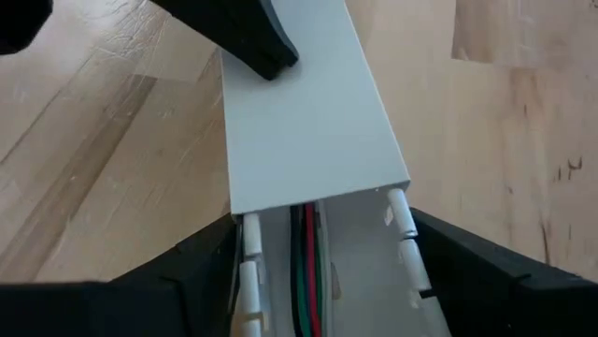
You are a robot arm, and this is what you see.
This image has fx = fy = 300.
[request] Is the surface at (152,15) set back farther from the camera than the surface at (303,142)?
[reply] Yes
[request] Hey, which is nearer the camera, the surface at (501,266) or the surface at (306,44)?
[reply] The surface at (501,266)
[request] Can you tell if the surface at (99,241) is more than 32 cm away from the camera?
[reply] No
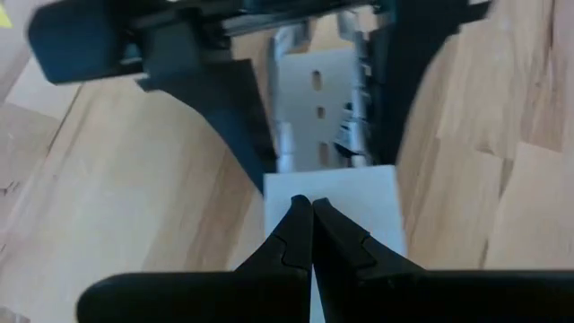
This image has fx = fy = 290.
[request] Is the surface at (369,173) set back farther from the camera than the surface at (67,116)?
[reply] No
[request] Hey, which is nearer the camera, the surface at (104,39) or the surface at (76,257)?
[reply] The surface at (104,39)
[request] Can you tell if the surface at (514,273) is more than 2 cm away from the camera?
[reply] Yes
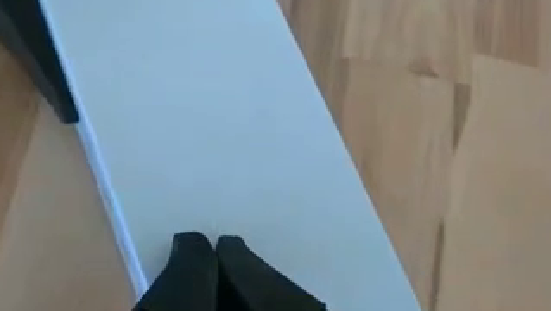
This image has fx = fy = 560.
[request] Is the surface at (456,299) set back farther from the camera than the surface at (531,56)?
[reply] No
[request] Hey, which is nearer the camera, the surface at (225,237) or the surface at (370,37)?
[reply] The surface at (225,237)
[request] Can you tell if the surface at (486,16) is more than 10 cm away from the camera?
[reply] Yes
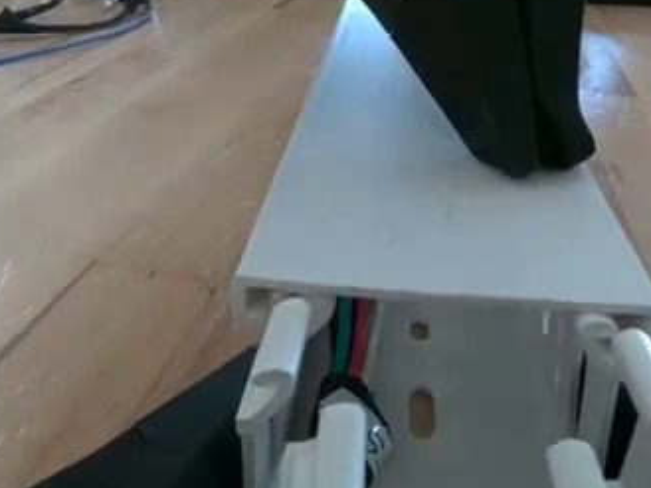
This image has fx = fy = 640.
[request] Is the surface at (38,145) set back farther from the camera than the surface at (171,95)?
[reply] No
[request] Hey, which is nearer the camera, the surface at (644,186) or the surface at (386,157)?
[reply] The surface at (386,157)
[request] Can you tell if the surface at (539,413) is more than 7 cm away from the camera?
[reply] Yes
